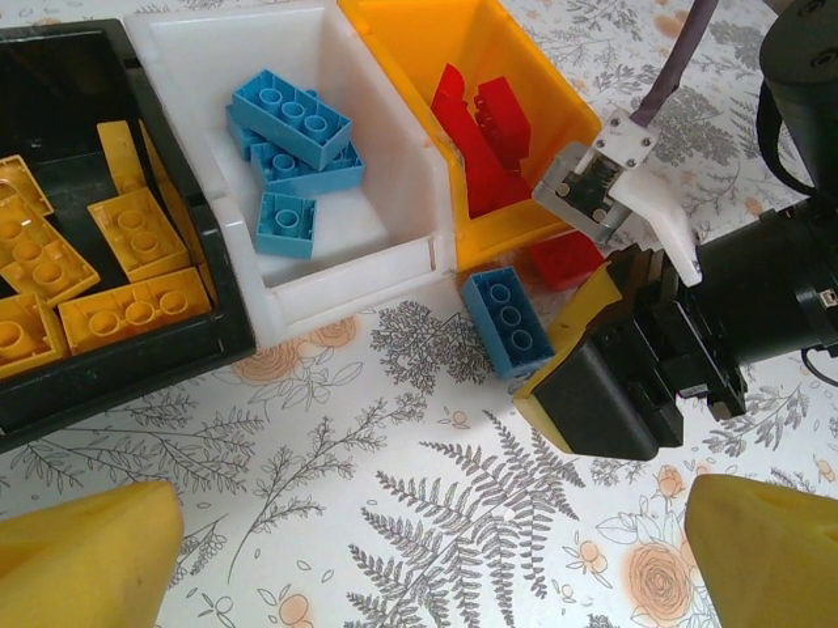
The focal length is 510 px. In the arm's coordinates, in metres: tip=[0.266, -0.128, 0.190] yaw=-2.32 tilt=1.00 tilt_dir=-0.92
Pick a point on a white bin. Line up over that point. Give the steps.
White bin: pixel (341, 295)
Going straight down, the gripper lands at: (339, 567)
Error right in the picture ~ -0.012 m
Error up in the picture ~ 0.126 m
Picture right, in the arm's axes = (cos(yaw), sin(yaw)) = (cos(-2.32), sin(-2.32)) = (-0.681, -0.732)
Picture up, in the arm's axes = (-sin(yaw), cos(yaw)) = (0.732, -0.681)
Move = error right * picture right + error up * picture up = -0.012 * (-0.681, -0.732) + 0.126 * (0.732, -0.681) = (0.100, -0.077) m
Goal = tip + move = (0.266, -0.128) + (0.100, -0.077) = (0.366, -0.205) m
Length of the move = sqrt(0.100**2 + (-0.077)**2) = 0.126 m
Lined up already (within 0.02 m)? 0.126 >= 0.02, so no
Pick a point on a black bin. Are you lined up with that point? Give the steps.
Black bin: pixel (118, 380)
Going straight down, the gripper lands at: (339, 567)
Error right in the picture ~ -0.105 m
Error up in the picture ~ 0.070 m
Picture right, in the arm's axes = (cos(yaw), sin(yaw)) = (cos(-2.32), sin(-2.32)) = (-0.681, -0.732)
Picture up, in the arm's axes = (-sin(yaw), cos(yaw)) = (0.732, -0.681)
Move = error right * picture right + error up * picture up = -0.105 * (-0.681, -0.732) + 0.070 * (0.732, -0.681) = (0.123, 0.029) m
Goal = tip + move = (0.266, -0.128) + (0.123, 0.029) = (0.389, -0.099) m
Length of the move = sqrt(0.123**2 + 0.029**2) = 0.126 m
Lined up (within 0.02 m)? 0.126 >= 0.02, so no
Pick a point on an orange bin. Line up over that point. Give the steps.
Orange bin: pixel (400, 79)
Going straight down, the gripper lands at: (339, 567)
Error right in the picture ~ 0.008 m
Error up in the picture ~ 0.247 m
Picture right, in the arm's axes = (cos(yaw), sin(yaw)) = (cos(-2.32), sin(-2.32)) = (-0.681, -0.732)
Picture up, in the arm's axes = (-sin(yaw), cos(yaw)) = (0.732, -0.681)
Move = error right * picture right + error up * picture up = 0.008 * (-0.681, -0.732) + 0.247 * (0.732, -0.681) = (0.175, -0.174) m
Goal = tip + move = (0.266, -0.128) + (0.175, -0.174) = (0.441, -0.302) m
Length of the move = sqrt(0.175**2 + (-0.174)**2) = 0.247 m
Lined up already (within 0.02 m)? 0.247 >= 0.02, so no
